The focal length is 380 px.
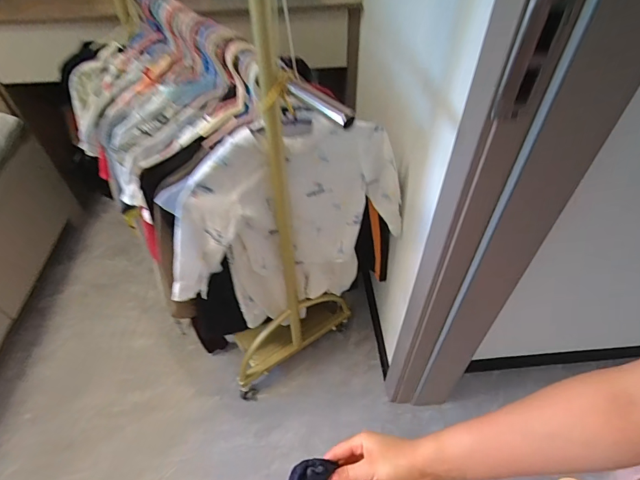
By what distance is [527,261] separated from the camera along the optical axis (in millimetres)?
620

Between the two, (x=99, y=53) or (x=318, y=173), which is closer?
(x=318, y=173)

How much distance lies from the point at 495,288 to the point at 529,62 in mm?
407

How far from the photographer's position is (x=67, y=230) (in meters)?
1.403

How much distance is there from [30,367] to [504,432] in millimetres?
1243

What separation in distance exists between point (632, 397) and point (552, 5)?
346 millimetres

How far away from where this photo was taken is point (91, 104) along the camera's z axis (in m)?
0.945

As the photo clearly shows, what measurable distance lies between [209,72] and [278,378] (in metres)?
0.817

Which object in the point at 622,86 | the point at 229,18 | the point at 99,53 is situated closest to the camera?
the point at 622,86

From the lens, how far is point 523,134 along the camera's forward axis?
43.7cm

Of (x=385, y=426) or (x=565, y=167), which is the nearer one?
(x=565, y=167)

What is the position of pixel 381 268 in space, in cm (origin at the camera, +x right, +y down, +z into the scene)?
(16.0, 7.5, 100.6)

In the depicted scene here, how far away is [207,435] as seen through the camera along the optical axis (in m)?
0.988

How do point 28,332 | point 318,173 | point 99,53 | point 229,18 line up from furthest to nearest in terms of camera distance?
point 28,332, point 229,18, point 99,53, point 318,173

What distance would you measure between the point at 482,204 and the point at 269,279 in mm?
494

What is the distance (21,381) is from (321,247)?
93.4cm

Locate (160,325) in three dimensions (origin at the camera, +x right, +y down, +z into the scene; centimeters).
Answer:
(-49.9, 26.8, 120.3)

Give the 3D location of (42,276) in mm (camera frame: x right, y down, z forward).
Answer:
(-965, 126, 1334)

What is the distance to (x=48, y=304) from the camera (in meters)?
1.252

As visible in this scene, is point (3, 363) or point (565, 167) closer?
point (565, 167)

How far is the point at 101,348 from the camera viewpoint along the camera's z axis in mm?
1140

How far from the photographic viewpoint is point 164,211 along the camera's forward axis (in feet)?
2.236

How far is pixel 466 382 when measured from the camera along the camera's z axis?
106.6 cm
